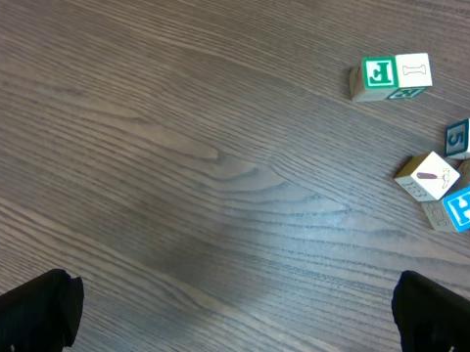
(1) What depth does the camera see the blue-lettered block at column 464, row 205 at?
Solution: 26.1 centimetres
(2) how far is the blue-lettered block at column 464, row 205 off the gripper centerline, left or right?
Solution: right: 19.9 centimetres
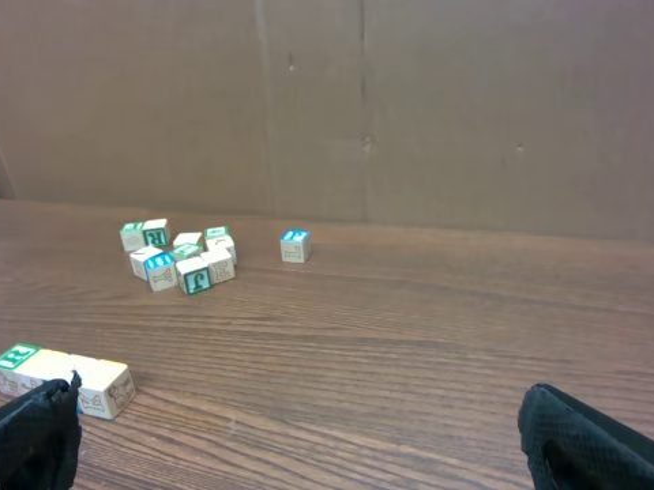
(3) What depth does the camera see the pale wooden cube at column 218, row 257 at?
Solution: 51.2 centimetres
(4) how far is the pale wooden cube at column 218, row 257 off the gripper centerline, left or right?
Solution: left: 10.8 centimetres
